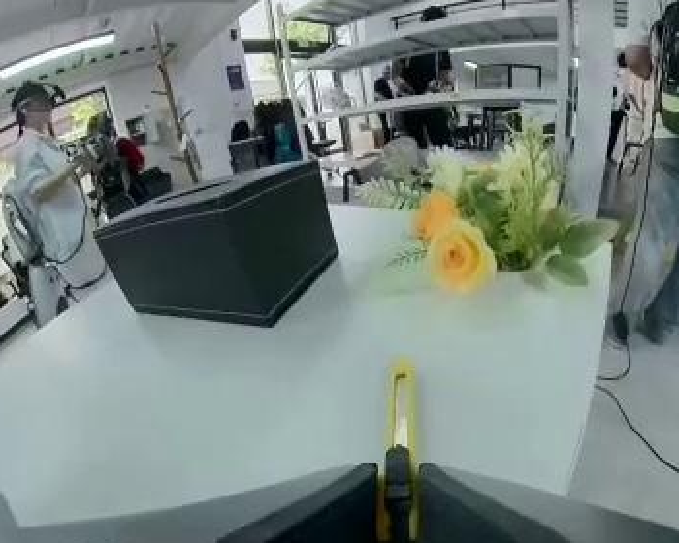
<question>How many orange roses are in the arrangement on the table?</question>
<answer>There are two orange roses.</answer>
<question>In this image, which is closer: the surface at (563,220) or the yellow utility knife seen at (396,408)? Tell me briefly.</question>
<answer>Should be the yellow utility knife seen at (396,408).</answer>
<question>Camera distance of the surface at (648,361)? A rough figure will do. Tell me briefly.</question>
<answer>78 centimetres from the camera.</answer>
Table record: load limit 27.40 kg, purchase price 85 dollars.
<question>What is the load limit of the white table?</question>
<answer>The table's load limit is 27.40 kg.</answer>
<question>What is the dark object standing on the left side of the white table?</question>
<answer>It is a black tissue box cover with pale stitching.</answer>
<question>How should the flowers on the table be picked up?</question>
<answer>Gently, without crushing the petals.</answer>
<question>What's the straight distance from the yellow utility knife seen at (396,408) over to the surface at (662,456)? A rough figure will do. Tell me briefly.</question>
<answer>The distance is about 116 centimetres.</answer>
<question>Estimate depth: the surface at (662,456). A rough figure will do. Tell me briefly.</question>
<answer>I'd estimate 46 centimetres.</answer>
